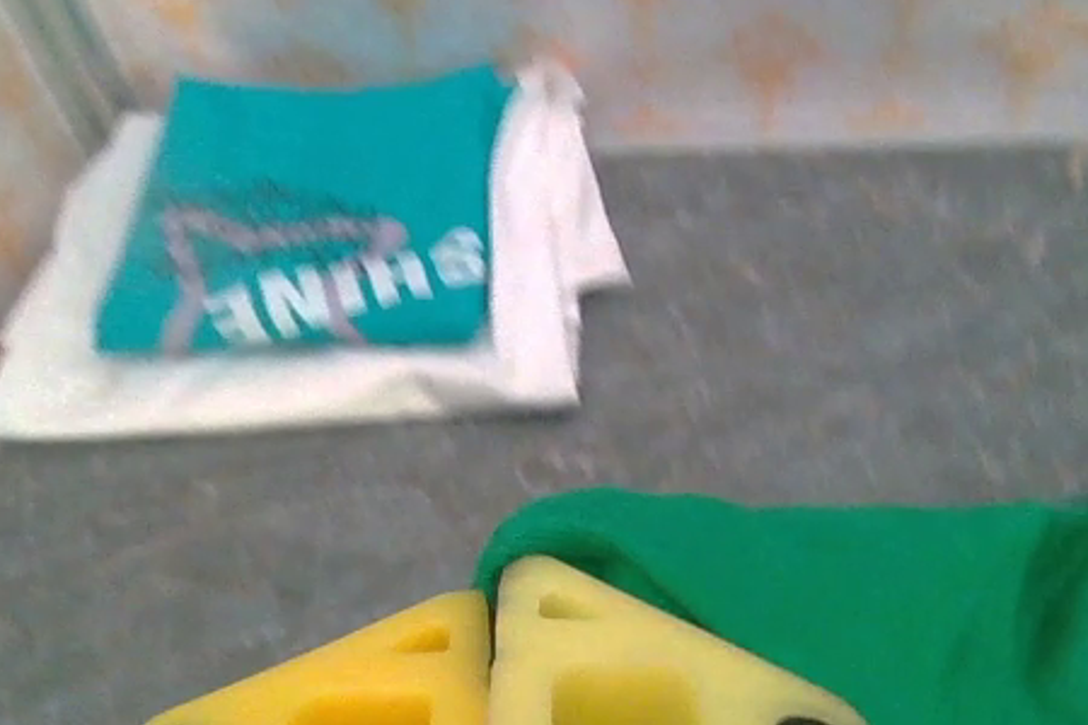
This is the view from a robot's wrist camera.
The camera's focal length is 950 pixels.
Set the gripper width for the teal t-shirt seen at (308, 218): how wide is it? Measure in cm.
Just about 19.2 cm.
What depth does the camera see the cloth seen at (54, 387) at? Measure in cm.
Approximately 47.7 cm.
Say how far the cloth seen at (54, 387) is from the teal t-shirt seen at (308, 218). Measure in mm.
They're about 153 mm apart.
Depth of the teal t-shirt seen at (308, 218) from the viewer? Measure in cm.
Approximately 50.0 cm.
